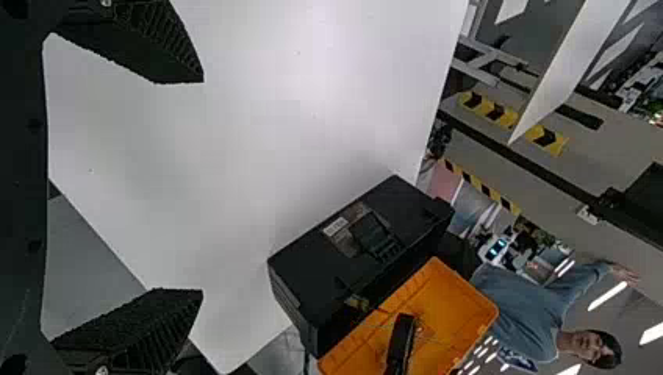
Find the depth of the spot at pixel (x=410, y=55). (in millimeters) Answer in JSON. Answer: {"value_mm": 516}
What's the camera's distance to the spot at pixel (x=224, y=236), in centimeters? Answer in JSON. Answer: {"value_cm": 46.9}
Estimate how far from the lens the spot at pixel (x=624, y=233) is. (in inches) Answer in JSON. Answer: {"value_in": 81.9}
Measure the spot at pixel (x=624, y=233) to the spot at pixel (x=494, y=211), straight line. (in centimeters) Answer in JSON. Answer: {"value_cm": 480.5}
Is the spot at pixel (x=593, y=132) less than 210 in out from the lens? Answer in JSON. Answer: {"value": true}
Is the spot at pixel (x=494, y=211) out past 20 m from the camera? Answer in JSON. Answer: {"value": false}
